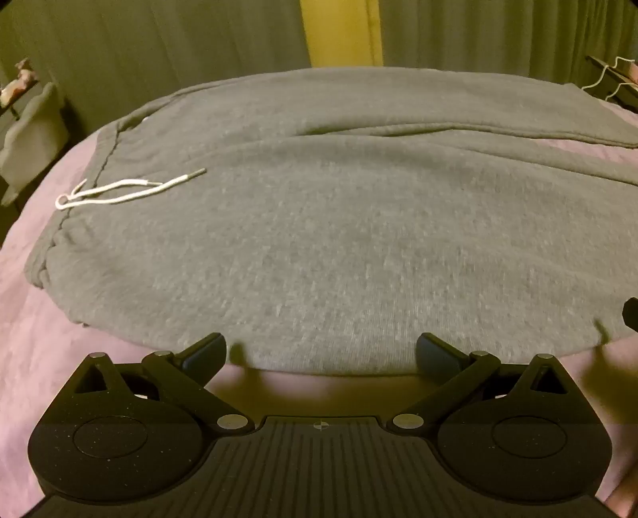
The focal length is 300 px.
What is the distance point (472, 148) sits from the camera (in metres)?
0.238

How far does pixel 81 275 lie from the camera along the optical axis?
20.4 cm

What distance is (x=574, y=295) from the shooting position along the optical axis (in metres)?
0.150

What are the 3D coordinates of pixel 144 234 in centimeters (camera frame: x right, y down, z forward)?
(-15.7, -3.0, 23.0)

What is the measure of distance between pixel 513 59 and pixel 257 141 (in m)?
1.345

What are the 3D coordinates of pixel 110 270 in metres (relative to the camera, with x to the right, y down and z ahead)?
(-0.180, 0.002, 0.208)

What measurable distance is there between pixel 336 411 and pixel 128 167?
0.371m

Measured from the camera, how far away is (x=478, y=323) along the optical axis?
0.506 ft

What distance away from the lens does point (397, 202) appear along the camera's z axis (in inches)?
8.26

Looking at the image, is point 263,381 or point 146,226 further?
point 146,226

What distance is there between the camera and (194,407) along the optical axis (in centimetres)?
6.6

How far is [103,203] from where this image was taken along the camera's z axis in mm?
275

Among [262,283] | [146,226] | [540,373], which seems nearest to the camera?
[540,373]

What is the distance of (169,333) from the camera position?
0.168 metres

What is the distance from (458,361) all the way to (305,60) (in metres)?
1.238

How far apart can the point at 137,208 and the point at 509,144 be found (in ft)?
1.229

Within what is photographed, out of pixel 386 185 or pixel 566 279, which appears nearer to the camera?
pixel 566 279

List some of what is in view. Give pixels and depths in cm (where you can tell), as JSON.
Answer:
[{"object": "grey chair", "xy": [32, 136]}, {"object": "white drawstring", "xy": [120, 191], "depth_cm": 28.7}, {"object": "pink bed sheet", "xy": [36, 351]}]
